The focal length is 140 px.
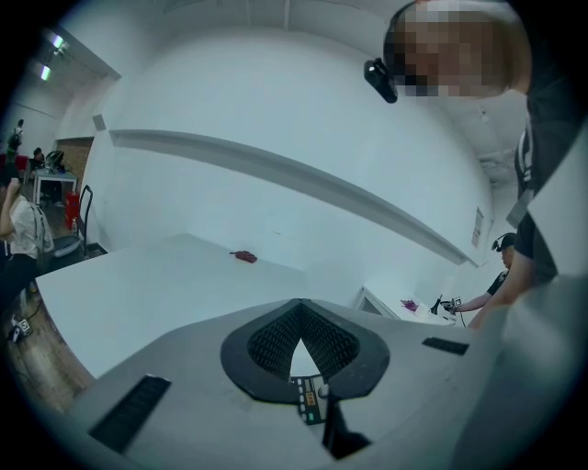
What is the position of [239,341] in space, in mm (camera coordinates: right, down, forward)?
(-26, 50, 52)

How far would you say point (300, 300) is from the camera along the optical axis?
0.102 m

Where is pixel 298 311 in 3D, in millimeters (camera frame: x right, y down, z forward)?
(2, 60, 98)

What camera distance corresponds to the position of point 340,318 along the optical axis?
7.6cm

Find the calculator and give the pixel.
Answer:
(310,400)

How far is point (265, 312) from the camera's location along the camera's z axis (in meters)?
0.084

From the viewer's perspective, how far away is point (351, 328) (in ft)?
0.213

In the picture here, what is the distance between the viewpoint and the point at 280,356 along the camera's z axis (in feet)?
0.260

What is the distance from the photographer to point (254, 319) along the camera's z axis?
7.3 centimetres

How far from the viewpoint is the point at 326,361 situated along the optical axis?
73mm

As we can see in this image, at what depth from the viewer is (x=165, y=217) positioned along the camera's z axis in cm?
77.4
